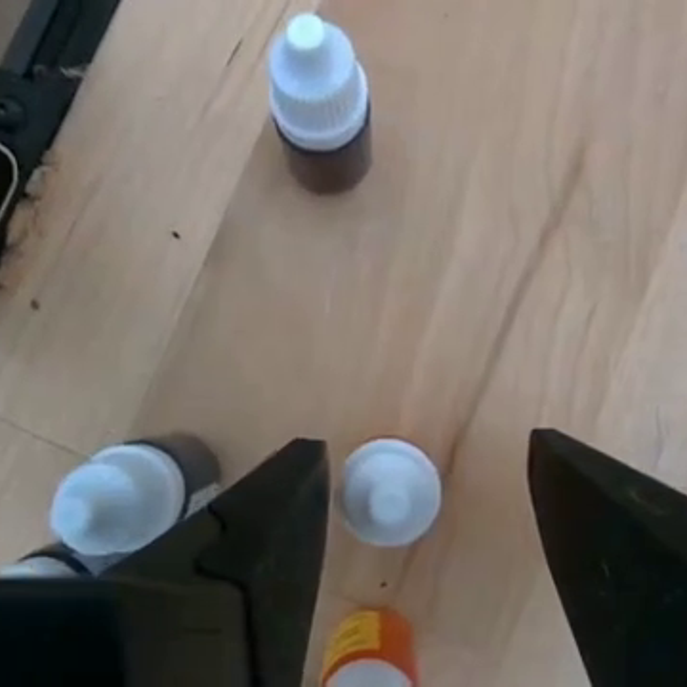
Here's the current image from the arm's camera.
Query: Can I get the width of the white ribbed cap at x=392, y=478?
Result: roughly 15 millimeters
Query: What's the distance from my viewpoint to the white ribbed cap at x=392, y=478?
Result: roughly 89 millimeters
